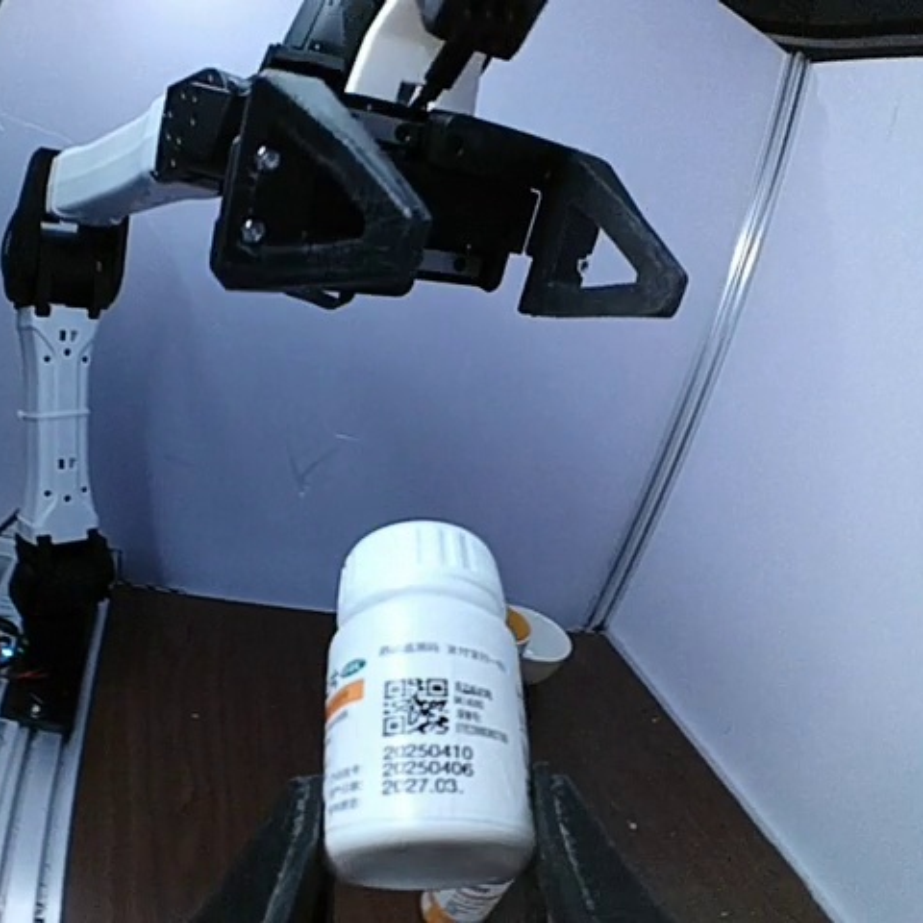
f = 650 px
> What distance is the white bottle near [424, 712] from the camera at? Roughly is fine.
Roughly 3 inches.
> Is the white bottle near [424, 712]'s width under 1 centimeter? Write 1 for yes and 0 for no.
0
